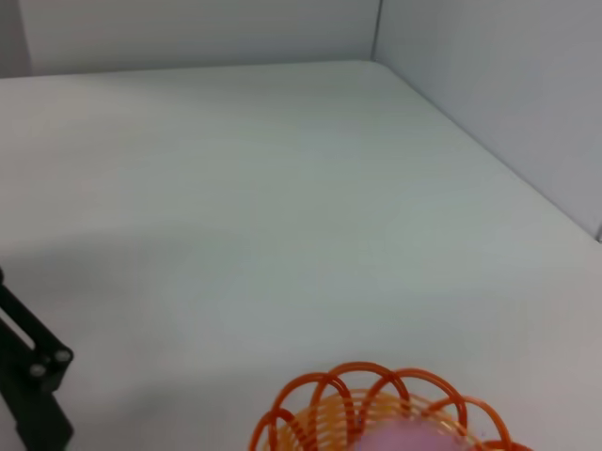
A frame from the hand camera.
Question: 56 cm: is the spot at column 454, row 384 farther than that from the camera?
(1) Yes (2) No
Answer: 2

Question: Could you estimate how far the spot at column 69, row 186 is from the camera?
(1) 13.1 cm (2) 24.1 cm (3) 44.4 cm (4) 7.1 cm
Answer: 3

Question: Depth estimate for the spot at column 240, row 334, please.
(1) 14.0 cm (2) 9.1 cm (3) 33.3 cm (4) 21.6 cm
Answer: 3

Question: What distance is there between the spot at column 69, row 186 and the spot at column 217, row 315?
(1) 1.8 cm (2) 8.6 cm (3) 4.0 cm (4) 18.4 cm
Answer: 4

